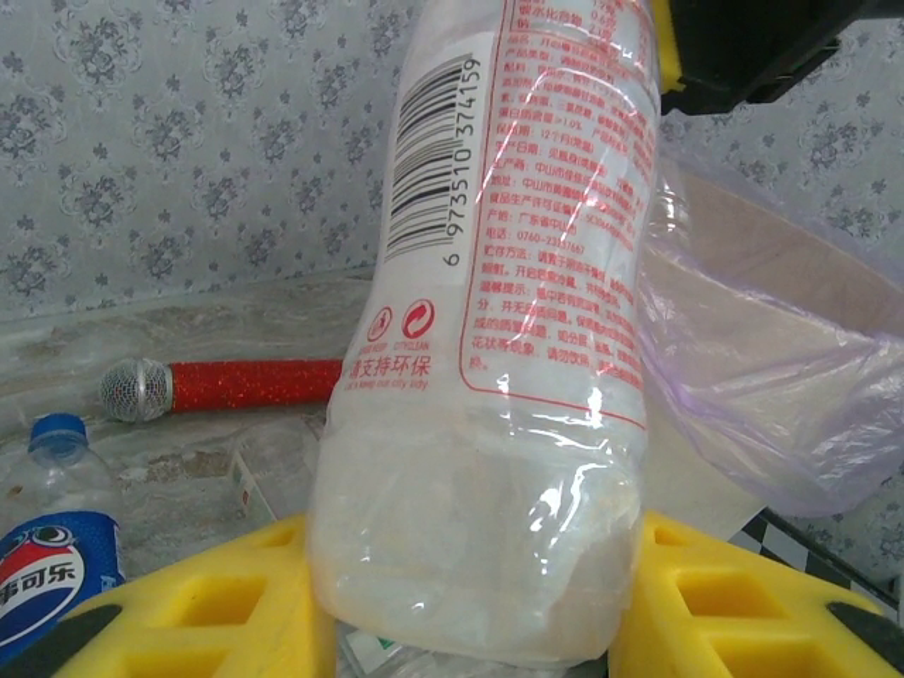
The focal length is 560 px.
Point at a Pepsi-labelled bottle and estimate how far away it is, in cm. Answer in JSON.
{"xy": [61, 497], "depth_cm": 32.4}
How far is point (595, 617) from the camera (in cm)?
6.8
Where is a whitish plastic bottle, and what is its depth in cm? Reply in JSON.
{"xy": [478, 486], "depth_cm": 6.8}
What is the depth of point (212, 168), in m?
0.564
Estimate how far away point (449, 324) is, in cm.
7.5
